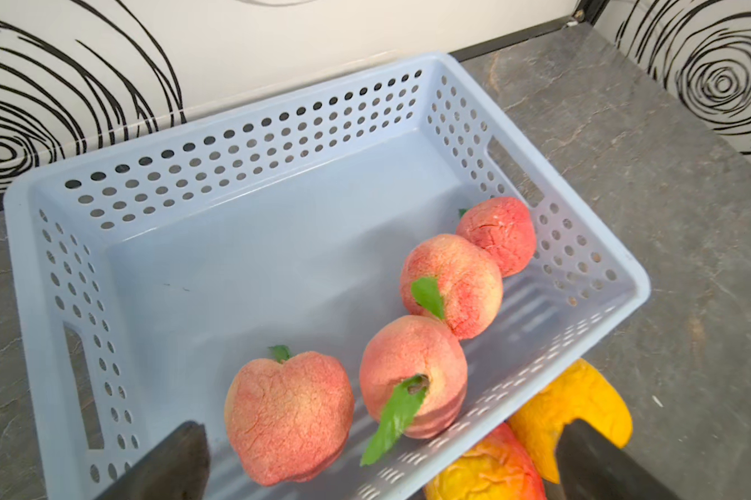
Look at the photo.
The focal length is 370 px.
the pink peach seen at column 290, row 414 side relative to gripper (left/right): left
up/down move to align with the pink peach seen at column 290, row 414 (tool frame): 90 millimeters down
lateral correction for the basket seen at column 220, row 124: left
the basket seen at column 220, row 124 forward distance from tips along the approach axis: 213 millimeters
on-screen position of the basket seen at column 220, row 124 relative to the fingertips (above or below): above
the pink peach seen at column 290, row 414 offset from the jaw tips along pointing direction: 76 millimeters
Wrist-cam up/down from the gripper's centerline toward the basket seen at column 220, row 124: up
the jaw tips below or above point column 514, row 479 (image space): above
